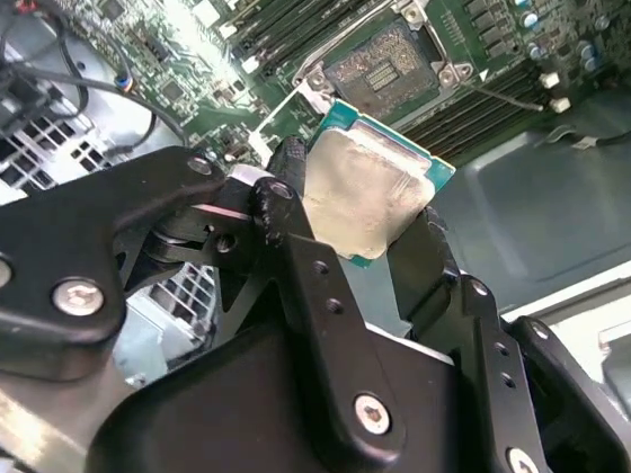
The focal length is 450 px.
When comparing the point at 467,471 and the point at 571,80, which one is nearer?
the point at 467,471

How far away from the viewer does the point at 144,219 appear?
8.4 centimetres

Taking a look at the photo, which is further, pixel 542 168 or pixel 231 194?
pixel 542 168

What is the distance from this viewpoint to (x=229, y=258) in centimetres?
10.9

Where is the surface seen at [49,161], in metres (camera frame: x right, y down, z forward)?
(-0.176, -0.050, 0.296)

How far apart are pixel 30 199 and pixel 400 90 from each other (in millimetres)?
259

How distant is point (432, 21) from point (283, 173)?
19.6 cm

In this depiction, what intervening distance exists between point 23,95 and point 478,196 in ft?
0.93

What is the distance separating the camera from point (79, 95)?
291 millimetres

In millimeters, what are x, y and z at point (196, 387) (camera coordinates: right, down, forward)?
(-16, 21, 62)

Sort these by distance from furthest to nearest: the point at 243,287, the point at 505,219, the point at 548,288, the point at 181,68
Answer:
the point at 181,68 → the point at 505,219 → the point at 548,288 → the point at 243,287

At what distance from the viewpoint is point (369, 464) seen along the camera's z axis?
58 millimetres

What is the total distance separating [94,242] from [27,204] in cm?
1.2

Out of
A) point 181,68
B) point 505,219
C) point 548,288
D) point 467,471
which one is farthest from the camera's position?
point 181,68

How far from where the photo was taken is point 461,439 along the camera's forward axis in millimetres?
76

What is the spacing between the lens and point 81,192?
0.259 feet

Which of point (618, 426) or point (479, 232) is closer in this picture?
point (618, 426)

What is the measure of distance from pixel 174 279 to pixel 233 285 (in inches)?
9.96

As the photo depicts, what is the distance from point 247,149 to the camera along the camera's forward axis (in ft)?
1.03

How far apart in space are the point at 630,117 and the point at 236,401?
292 mm

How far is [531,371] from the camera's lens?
4.15 inches

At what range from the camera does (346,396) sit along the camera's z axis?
63mm

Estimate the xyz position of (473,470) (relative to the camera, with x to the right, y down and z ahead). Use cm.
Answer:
(2.4, 3.6, 6.8)
